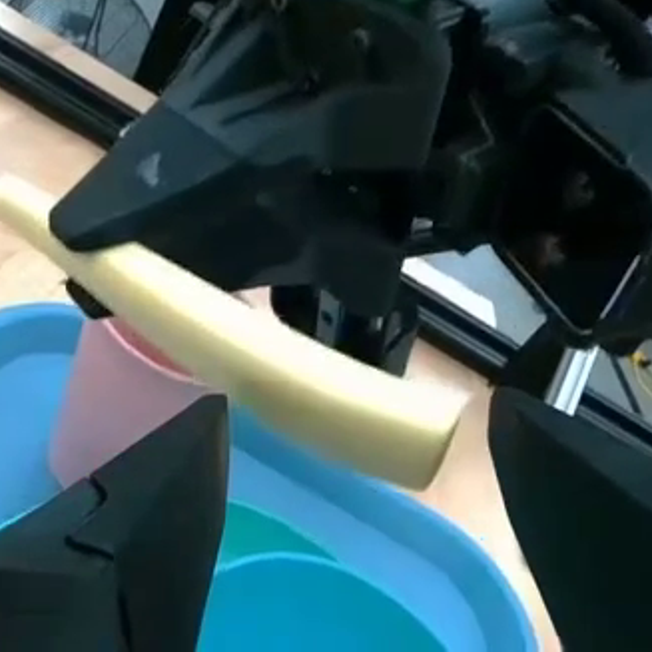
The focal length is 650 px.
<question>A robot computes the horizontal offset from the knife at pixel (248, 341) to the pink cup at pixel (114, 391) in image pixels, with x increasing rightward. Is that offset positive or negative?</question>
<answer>negative</answer>
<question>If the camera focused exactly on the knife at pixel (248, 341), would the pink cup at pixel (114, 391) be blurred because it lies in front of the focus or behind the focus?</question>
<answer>behind the focus</answer>
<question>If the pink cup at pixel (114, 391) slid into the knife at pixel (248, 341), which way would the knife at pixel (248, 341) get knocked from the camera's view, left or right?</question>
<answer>right</answer>
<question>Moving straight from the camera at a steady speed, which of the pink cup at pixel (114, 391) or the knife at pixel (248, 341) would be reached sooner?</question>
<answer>the knife</answer>
